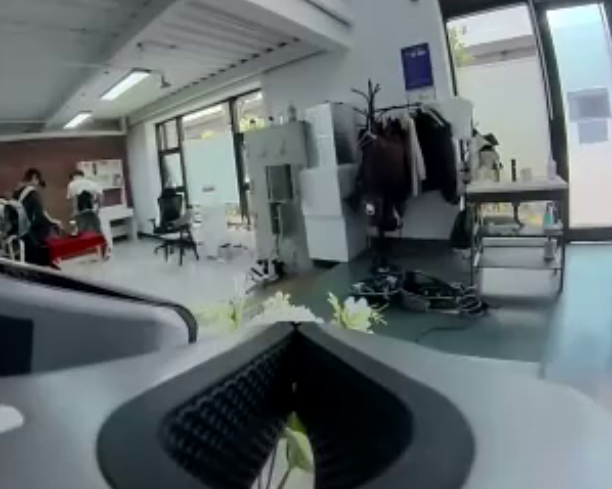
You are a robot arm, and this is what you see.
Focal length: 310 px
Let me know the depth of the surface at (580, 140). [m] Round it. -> 2.24
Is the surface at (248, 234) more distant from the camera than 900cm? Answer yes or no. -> No.
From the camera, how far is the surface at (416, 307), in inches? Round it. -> 81
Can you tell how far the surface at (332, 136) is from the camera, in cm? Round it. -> 300
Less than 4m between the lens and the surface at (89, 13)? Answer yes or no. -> Yes.
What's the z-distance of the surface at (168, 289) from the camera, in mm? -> 3541
